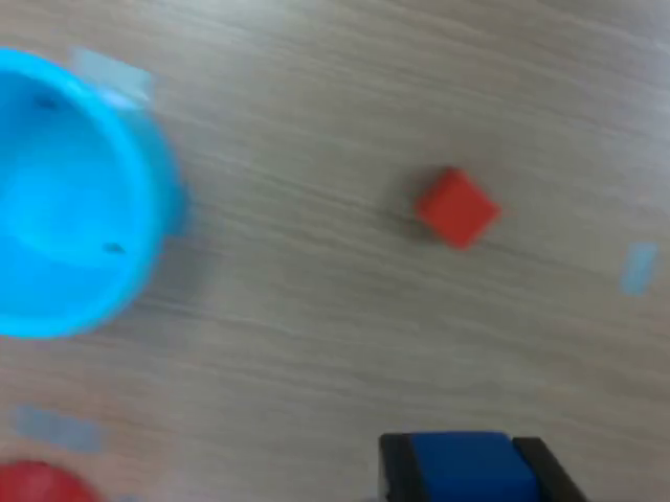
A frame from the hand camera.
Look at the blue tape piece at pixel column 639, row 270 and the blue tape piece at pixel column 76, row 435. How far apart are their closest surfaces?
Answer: about 10.5 inches
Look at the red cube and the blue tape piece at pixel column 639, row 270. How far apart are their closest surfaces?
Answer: about 2.9 inches
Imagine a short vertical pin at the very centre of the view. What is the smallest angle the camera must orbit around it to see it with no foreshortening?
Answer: about 76°
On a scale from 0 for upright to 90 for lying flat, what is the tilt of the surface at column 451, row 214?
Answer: about 86°
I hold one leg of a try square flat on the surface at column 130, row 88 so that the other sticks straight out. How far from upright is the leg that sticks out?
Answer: about 0°
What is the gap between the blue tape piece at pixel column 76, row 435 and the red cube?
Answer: about 7.6 inches
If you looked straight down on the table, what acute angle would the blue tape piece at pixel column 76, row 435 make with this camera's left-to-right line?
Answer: about 18°
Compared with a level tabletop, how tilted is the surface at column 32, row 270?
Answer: about 86°
